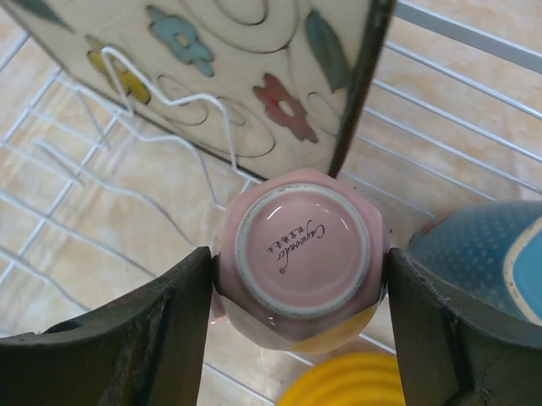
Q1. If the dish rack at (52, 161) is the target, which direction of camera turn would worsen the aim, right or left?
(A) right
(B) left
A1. A

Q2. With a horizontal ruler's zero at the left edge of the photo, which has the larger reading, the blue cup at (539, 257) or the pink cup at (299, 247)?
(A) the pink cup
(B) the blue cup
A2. B

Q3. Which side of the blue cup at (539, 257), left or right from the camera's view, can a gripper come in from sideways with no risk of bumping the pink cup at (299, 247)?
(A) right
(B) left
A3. A

